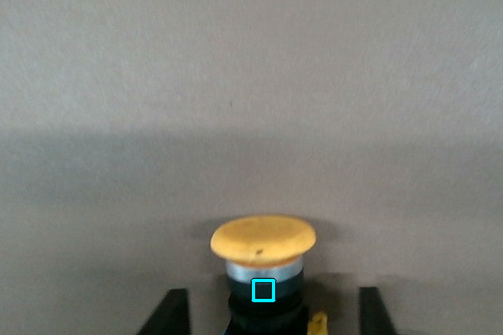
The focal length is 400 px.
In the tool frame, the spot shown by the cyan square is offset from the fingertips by 0.2cm left, 1.5cm up and 2.1cm back.
